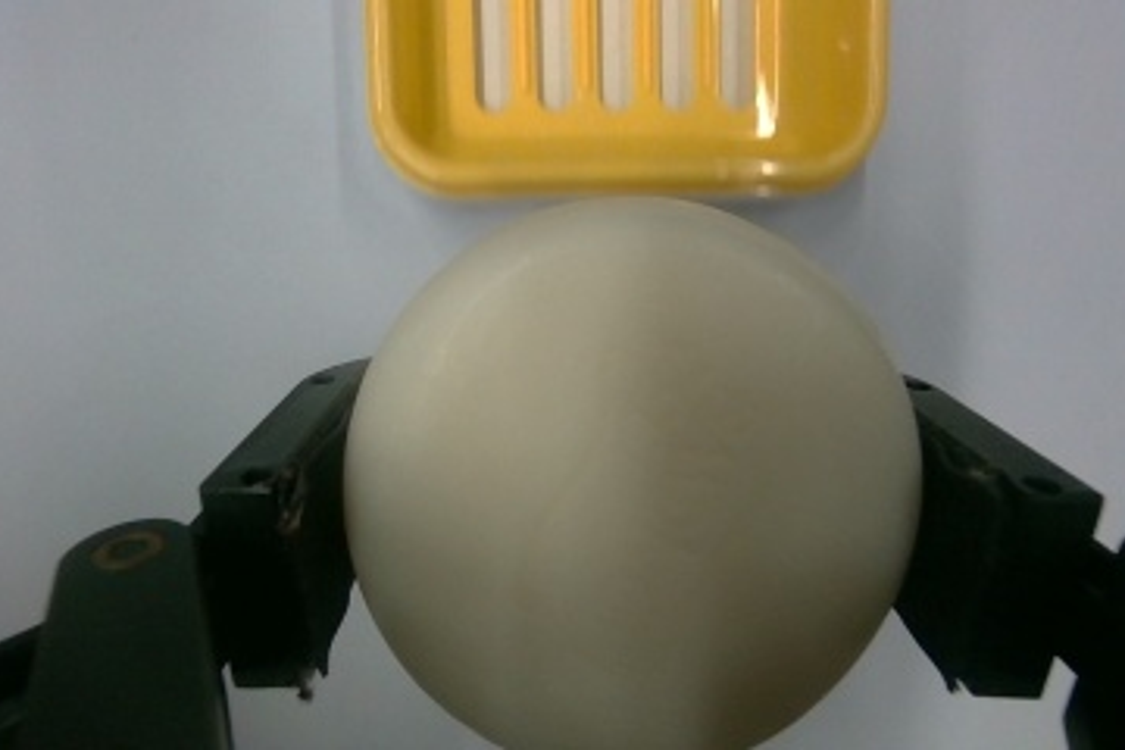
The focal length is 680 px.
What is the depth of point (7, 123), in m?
0.19
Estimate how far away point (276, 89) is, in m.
0.20
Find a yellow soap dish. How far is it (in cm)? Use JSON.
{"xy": [542, 95], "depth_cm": 19.1}
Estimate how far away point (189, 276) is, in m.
0.20
